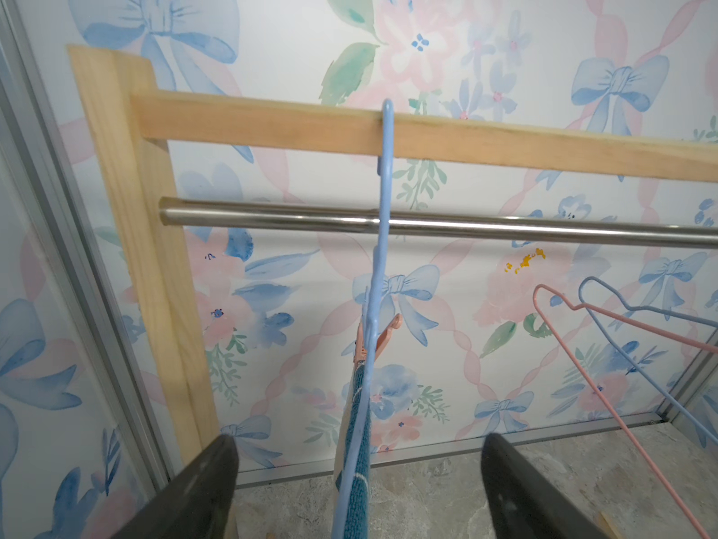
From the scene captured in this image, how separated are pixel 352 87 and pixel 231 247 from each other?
0.779 ft

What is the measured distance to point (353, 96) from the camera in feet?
1.16

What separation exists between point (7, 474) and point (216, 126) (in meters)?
0.40

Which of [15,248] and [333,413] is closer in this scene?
[15,248]

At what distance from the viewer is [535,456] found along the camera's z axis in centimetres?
65.1

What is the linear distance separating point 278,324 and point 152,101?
390 mm

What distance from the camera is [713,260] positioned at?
1.972 ft

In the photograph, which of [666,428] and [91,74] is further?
[666,428]

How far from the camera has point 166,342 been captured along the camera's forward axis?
5.07 inches

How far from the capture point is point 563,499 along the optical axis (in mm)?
67

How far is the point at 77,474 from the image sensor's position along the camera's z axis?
362 millimetres

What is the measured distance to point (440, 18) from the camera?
339mm

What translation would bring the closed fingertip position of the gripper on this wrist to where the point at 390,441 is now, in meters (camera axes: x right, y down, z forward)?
(0.065, 0.290, 0.540)

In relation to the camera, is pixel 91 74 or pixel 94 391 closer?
pixel 91 74

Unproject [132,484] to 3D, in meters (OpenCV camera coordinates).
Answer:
(-0.361, 0.320, 0.475)

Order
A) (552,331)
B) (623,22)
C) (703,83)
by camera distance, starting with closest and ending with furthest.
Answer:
(623,22)
(703,83)
(552,331)

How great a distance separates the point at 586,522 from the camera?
63 mm

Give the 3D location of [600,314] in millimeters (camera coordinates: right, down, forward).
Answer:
(478, 83, 594)

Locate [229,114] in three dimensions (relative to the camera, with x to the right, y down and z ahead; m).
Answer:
(-0.043, -0.048, 0.100)

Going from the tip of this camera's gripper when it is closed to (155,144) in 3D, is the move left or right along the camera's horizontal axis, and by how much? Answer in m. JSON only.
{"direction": "left", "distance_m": 0.073}

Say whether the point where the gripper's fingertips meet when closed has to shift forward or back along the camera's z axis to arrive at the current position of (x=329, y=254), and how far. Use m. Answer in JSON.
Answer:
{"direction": "forward", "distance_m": 0.336}

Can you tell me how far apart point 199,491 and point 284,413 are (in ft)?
1.69

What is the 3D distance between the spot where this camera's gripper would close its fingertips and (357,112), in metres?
0.10

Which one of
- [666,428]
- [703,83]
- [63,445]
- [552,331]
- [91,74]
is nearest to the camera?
[91,74]

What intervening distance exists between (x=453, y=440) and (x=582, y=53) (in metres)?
0.69

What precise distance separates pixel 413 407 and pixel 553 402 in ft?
1.18

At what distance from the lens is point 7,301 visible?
0.922 feet
